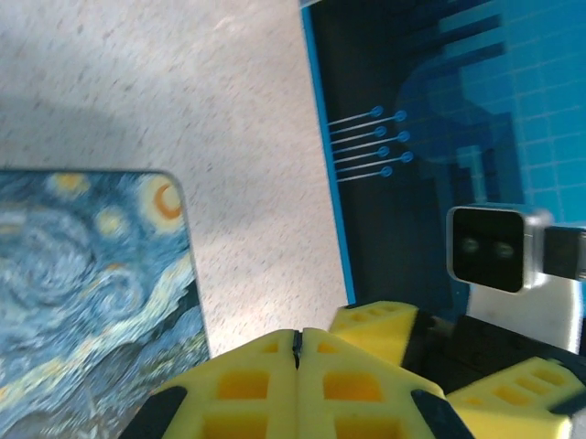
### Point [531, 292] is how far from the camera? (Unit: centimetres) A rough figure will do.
It's 18 cm away.

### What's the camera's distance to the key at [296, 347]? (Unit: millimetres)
About 78 mm.

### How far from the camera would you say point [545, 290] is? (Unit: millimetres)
Somewhere near 171 mm.

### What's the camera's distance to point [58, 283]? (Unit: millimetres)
Depth: 141 mm.

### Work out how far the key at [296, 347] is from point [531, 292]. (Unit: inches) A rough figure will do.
I get 6 in.

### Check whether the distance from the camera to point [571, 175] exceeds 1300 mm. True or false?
false

